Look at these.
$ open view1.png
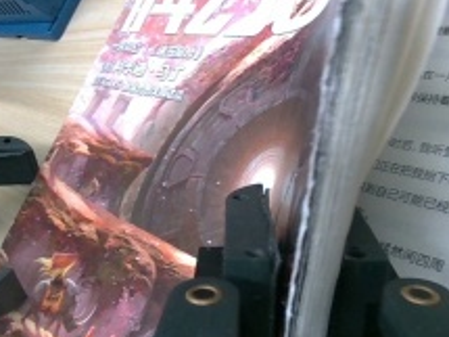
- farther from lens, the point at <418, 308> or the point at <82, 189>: point at <82, 189>
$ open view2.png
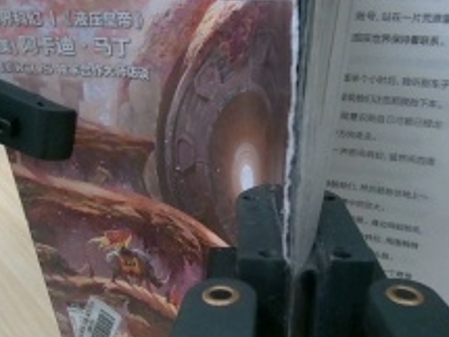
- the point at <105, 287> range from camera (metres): 0.22
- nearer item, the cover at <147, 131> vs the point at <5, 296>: cover at <147, 131>
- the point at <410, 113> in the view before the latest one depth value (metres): 0.12
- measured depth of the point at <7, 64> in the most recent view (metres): 0.18
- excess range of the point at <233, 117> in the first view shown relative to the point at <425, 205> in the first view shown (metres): 0.04
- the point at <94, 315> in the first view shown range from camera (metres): 0.16
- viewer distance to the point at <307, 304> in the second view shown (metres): 0.08
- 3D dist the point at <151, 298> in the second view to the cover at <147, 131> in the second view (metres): 0.08
